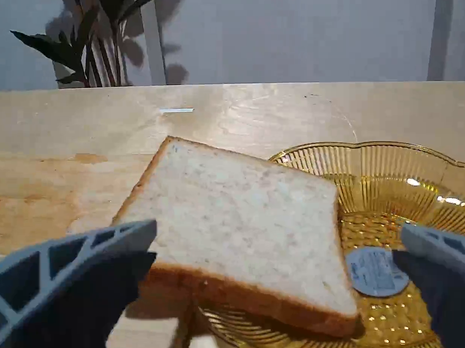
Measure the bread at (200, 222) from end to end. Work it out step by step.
Actual size ≈ 12.6 cm
Endpoints: (124, 202), (343, 260)
Apparent size = √((343 − 124)² + (260 − 202)²) = 227 px
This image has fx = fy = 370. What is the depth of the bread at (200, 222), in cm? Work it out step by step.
Depth = focal length × actual size ÷ apparent size = 370 × 12.6 ÷ 227 = 20.5 cm
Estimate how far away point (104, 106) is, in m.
0.490
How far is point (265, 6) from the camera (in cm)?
175.5
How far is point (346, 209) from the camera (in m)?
0.271
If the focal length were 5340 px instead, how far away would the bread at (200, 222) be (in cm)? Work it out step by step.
Depth = focal length × actual size ÷ apparent size = 5340 × 12.6 ÷ 227 = 296.4 cm
